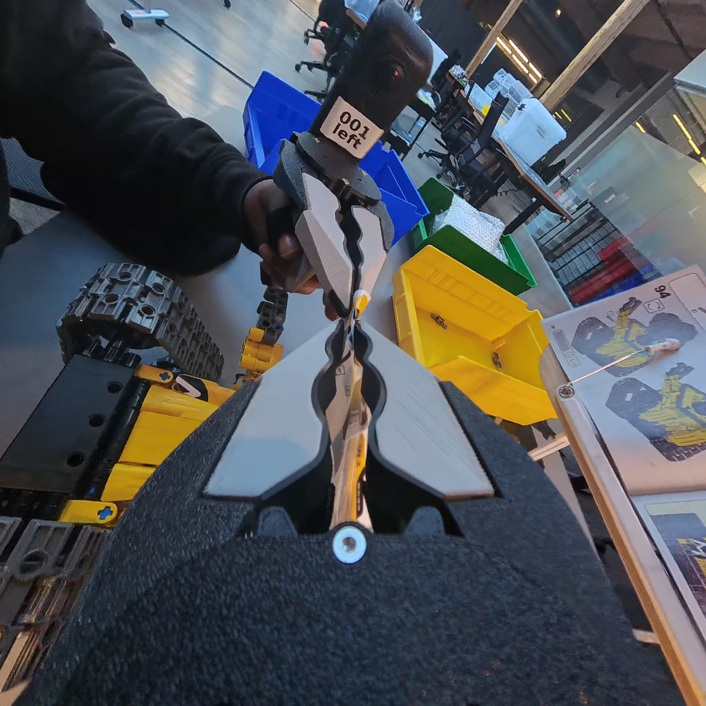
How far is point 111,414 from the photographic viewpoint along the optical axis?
12.9 centimetres

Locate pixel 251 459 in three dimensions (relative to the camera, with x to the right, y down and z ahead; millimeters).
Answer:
(-24, 25, 71)

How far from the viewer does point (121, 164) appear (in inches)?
10.59

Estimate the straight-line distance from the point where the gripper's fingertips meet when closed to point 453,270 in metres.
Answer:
0.388

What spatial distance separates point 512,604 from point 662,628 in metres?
0.248

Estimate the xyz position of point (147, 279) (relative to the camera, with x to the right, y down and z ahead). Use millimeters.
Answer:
(-105, -37, 151)

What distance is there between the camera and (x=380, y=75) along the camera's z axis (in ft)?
0.604

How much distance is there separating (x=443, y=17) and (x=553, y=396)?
7.200 m

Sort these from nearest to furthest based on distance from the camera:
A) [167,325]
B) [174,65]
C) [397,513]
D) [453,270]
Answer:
1. [397,513]
2. [167,325]
3. [453,270]
4. [174,65]

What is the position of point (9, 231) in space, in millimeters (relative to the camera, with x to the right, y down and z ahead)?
(-285, -100, 245)

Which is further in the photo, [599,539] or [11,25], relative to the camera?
[599,539]

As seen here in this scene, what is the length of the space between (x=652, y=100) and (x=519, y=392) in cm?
700.3

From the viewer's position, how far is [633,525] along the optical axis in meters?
0.200

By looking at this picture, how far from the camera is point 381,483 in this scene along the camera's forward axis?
7.3 centimetres

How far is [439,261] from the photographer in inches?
18.46

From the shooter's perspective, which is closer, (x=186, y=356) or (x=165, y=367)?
(x=186, y=356)

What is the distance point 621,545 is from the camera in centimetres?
21.3

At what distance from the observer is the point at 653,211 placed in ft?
12.619

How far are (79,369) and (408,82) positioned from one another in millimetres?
243

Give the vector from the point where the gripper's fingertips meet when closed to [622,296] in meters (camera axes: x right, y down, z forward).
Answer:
(0.265, -0.041, 0.139)

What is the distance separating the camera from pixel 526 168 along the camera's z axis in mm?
3083

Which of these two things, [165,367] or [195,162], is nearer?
[165,367]

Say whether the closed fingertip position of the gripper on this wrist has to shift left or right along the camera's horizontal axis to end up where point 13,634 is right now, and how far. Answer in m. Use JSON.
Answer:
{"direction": "left", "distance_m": 0.091}

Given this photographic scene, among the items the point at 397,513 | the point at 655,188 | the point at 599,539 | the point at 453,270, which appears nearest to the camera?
the point at 397,513

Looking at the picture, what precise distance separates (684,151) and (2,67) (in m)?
6.282

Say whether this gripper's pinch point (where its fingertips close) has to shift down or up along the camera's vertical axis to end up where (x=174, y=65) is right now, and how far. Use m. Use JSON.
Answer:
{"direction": "up", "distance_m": 1.832}

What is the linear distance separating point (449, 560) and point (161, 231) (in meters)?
0.372
